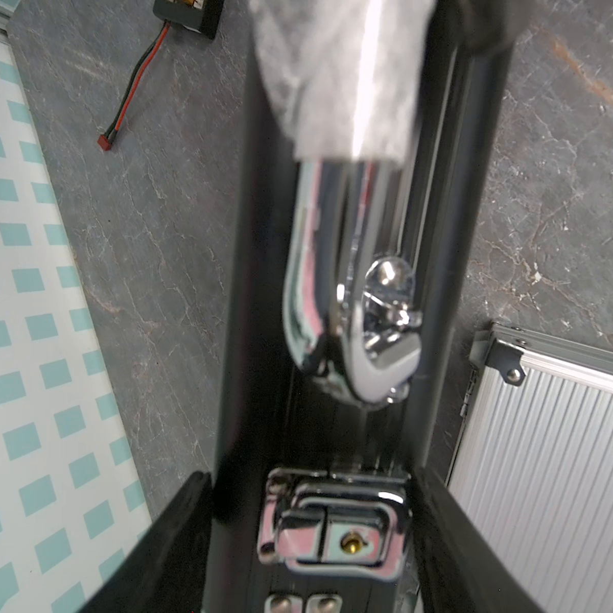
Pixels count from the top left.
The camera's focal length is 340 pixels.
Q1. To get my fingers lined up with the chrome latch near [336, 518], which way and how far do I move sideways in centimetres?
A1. Right by 0.5 centimetres.

